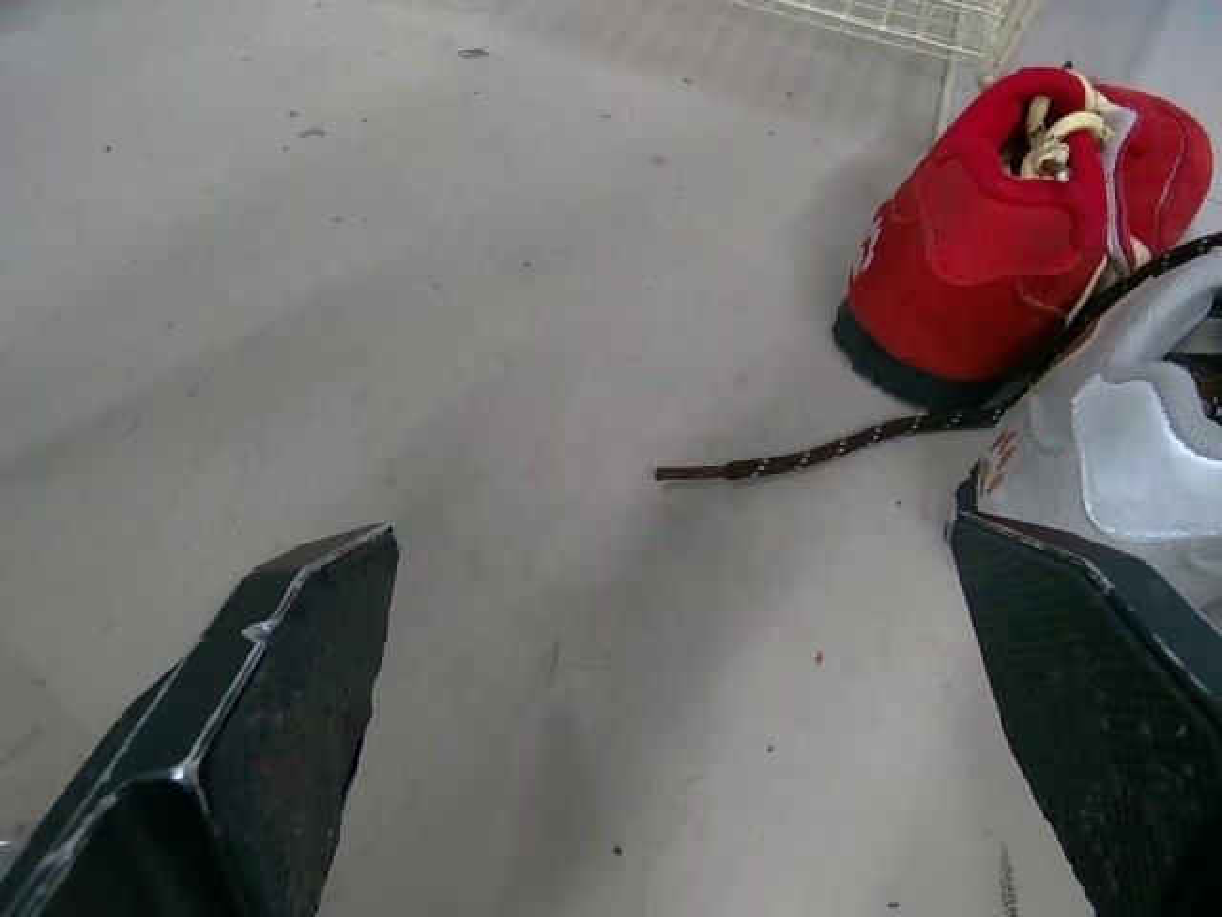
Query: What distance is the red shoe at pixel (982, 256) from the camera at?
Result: 17.3 centimetres
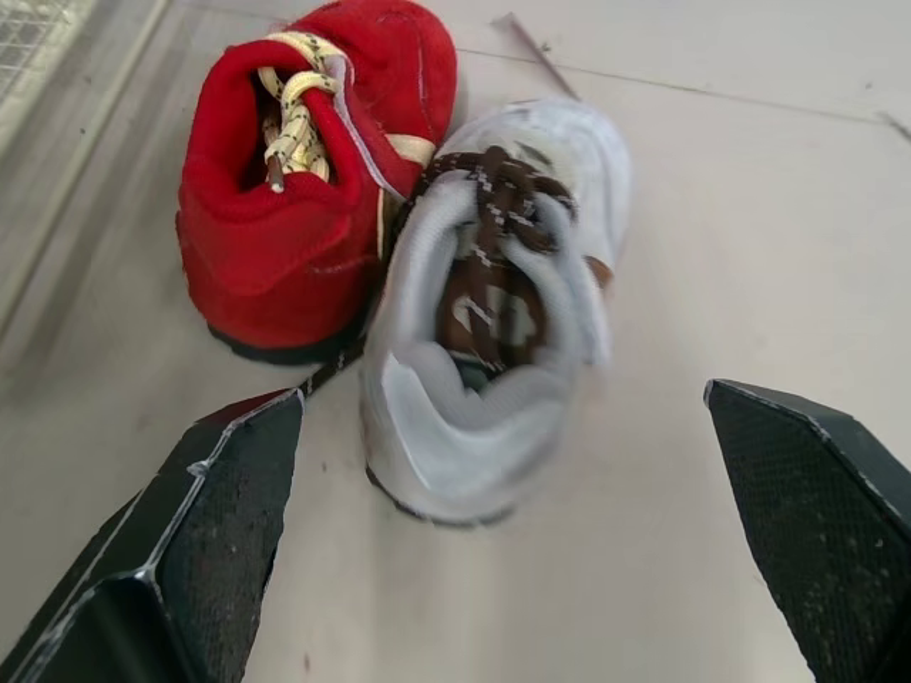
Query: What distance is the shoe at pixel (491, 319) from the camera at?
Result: 13.8 centimetres
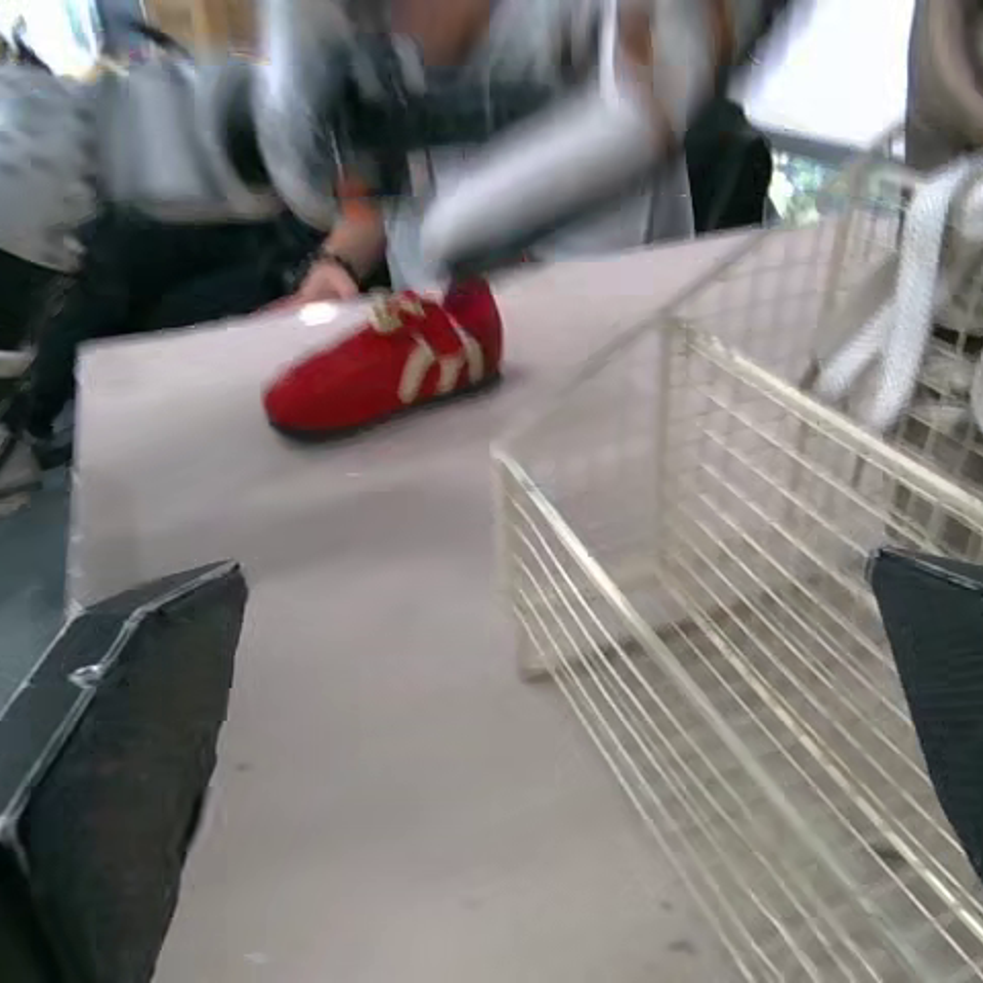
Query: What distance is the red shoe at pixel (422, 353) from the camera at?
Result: 48.2 centimetres
